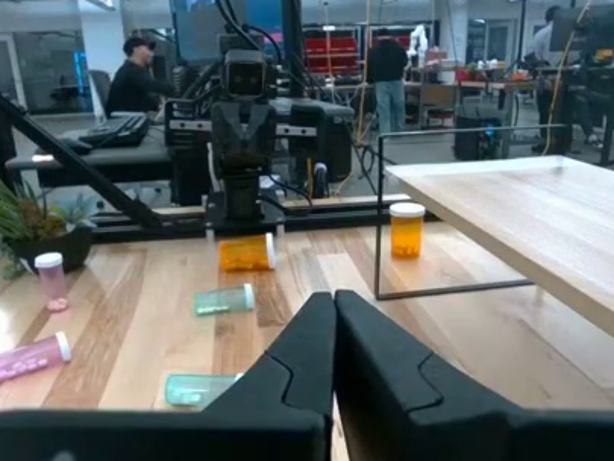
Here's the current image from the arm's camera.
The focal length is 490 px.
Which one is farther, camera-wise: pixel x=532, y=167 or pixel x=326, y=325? Pixel x=532, y=167.
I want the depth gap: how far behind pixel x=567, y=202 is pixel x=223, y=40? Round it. About 25 cm.
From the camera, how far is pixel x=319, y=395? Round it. About 6 cm.
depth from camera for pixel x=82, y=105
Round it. About 420 cm.
